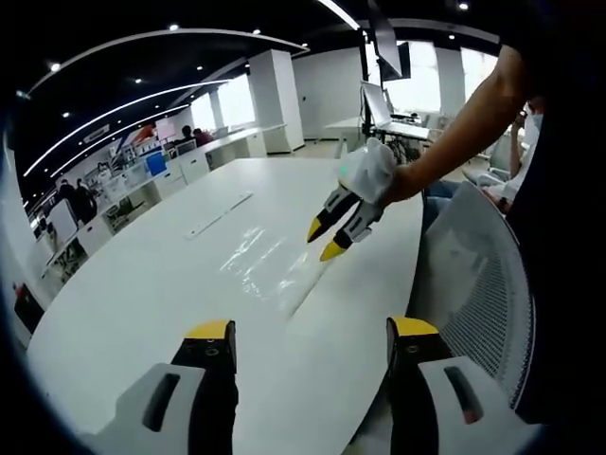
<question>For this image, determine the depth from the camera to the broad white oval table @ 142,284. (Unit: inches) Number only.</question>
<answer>15.2</answer>
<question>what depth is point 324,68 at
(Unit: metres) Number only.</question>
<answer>3.692</answer>
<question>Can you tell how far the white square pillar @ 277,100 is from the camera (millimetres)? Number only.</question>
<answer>3632</answer>
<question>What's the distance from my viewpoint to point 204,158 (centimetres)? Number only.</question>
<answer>239.1</answer>
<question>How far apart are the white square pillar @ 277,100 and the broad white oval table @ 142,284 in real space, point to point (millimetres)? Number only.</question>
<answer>4353</answer>
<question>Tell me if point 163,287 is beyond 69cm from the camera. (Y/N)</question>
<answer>N</answer>
